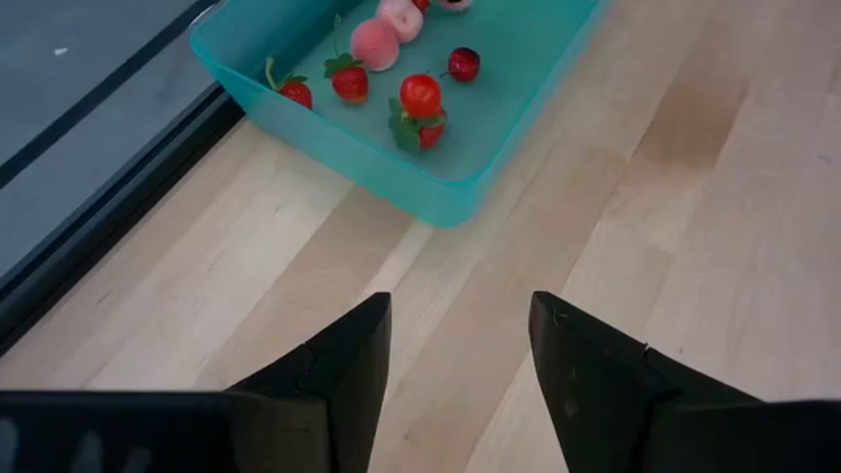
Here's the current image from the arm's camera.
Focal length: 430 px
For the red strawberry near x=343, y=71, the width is 2.3 cm.
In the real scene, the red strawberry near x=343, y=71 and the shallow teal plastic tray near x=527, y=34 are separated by 14.3 cm, point to point.
